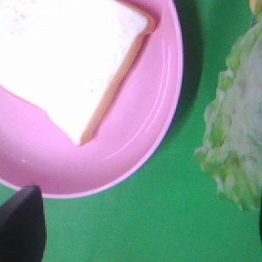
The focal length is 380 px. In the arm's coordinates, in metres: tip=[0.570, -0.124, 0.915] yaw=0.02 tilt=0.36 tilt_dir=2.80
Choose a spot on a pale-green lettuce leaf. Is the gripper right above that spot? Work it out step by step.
Pale-green lettuce leaf: pixel (260, 130)
Where the gripper would land: (217, 99)
Error right in the image ~ 0.031 m
Error up in the image ~ -0.006 m
Image right, in the arm's axes = (cos(yaw), sin(yaw)) = (cos(0.02), sin(0.02)) = (1.000, 0.020)
Image up, in the arm's axes = (-sin(yaw), cos(yaw)) = (-0.020, 1.000)
Move = error right * image right + error up * image up = 0.031 * (1.000, 0.020) + (-0.006) * (-0.020, 1.000) = (0.031, -0.005) m
New position = tip + move = (0.570, -0.124) + (0.031, -0.005) = (0.601, -0.129) m
Distance to move = sqrt(0.031**2 + (-0.005)**2) = 0.031 m
Lined up (within 0.02 m)? 0.031 >= 0.02, so no
